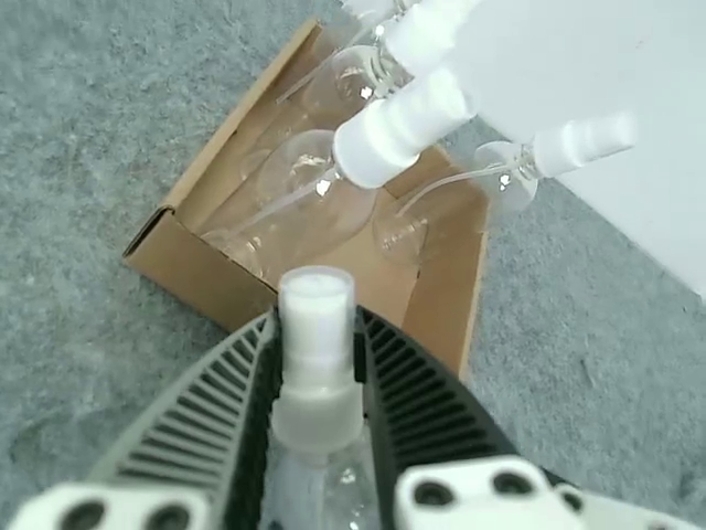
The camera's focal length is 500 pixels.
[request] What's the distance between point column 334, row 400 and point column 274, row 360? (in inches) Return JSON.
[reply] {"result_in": 0.9}
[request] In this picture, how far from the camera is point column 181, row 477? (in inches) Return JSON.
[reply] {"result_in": 3.1}
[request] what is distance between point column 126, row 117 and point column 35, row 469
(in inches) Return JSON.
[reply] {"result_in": 7.3}
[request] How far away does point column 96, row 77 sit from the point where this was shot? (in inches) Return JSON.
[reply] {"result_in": 10.9}
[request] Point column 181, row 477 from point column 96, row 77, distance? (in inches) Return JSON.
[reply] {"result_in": 10.5}
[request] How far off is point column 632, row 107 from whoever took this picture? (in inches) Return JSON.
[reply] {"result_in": 20.5}
